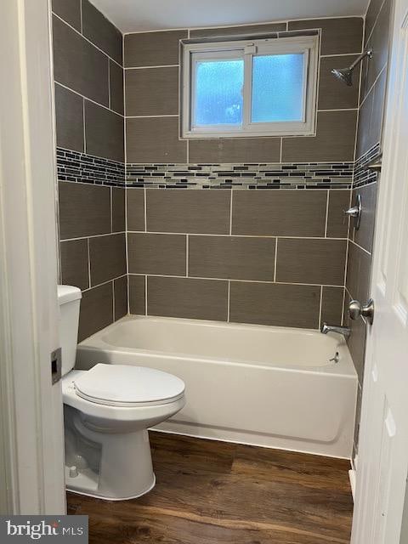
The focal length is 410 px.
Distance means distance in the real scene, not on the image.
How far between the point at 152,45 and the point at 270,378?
7.16ft

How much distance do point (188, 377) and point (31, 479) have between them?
1507 millimetres

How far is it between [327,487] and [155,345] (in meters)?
1.44

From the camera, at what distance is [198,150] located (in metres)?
2.71

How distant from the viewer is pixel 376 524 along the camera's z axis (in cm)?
94

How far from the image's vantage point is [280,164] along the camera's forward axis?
261 centimetres

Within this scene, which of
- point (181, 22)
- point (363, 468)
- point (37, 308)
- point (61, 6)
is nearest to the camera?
point (37, 308)

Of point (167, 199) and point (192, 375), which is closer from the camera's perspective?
point (192, 375)

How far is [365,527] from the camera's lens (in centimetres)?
110

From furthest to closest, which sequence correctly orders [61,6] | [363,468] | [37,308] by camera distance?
[61,6] > [363,468] > [37,308]

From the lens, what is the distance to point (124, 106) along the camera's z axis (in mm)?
2760

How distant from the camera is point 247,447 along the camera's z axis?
2.18m

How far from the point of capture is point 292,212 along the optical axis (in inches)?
104

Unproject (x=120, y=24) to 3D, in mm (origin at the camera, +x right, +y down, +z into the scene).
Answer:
(-518, -1532, 2553)

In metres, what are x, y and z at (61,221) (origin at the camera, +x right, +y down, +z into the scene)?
(-0.73, -0.26, 2.12)

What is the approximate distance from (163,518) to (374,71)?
2.20m

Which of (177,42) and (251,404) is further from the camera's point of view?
(177,42)

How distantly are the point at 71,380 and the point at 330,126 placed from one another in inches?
80.4

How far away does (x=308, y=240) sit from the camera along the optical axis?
2.64m

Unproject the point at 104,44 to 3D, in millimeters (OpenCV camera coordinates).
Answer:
(-595, -1356, 2461)

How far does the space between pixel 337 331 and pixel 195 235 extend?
1.11 metres

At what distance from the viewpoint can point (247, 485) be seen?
187 centimetres

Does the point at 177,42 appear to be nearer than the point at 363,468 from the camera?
No
